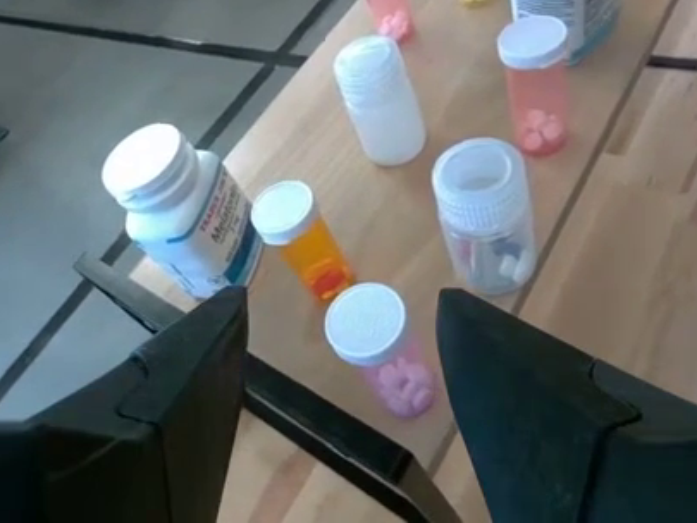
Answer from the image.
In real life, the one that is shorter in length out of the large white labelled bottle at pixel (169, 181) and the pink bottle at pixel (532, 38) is the pink bottle.
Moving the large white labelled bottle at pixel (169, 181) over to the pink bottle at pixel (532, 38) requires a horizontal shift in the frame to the right.
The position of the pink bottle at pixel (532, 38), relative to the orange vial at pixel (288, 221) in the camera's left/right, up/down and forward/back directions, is 10 centimetres right, 8 centimetres up and 2 centimetres forward.
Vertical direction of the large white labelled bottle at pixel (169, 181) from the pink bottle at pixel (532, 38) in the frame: down
